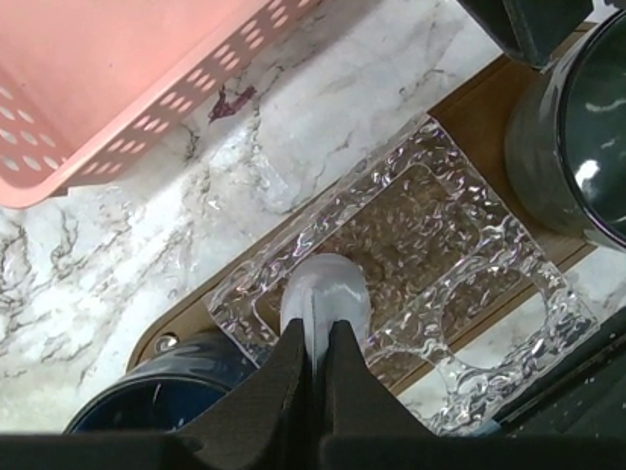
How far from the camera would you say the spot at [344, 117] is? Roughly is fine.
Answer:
The spot at [344, 117] has a depth from the camera of 30 cm.
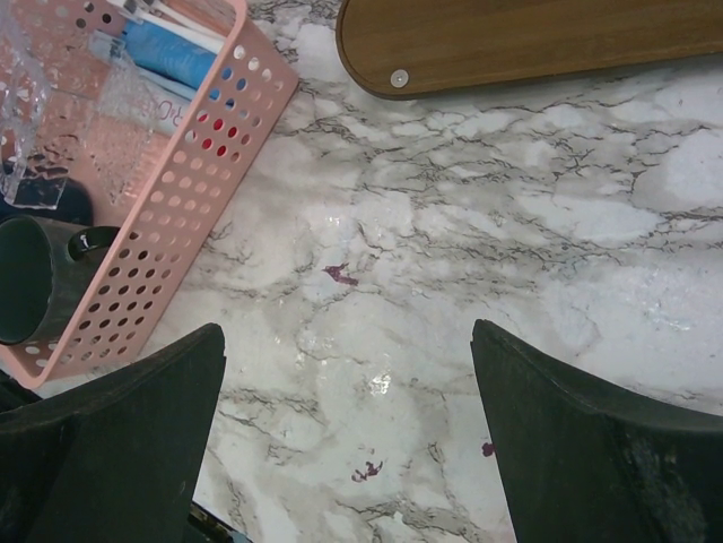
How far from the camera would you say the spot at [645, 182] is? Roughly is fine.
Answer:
The spot at [645, 182] has a depth from the camera of 25 cm.
